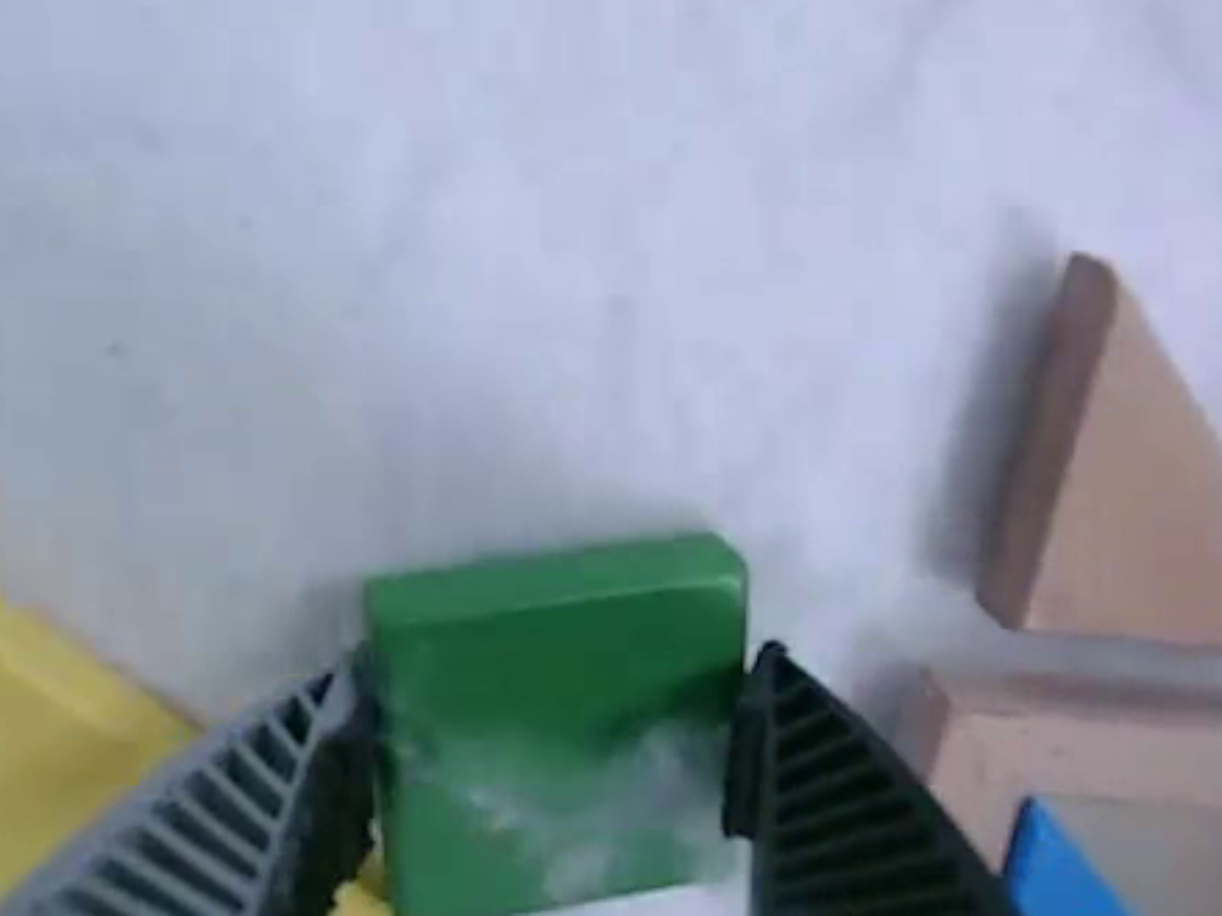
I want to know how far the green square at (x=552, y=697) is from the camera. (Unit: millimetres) 114
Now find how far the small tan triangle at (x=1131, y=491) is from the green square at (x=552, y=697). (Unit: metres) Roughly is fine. 0.05
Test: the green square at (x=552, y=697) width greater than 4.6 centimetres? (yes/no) No
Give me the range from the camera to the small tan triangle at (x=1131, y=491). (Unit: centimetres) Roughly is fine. 11
